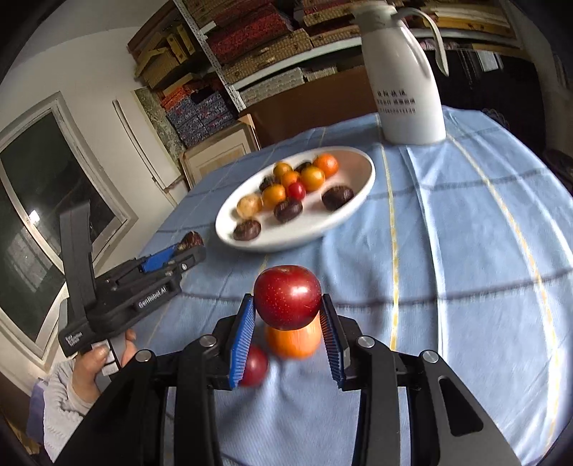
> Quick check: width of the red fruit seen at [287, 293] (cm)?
3.7 cm.
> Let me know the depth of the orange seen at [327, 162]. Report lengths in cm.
33.3 cm.
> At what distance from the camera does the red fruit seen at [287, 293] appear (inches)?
4.4 in.
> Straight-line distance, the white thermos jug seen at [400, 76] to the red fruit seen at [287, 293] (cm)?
39.4 cm.
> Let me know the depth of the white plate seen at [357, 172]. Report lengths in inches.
12.4 in.
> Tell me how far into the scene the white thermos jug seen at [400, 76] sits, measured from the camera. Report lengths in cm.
25.8 cm.
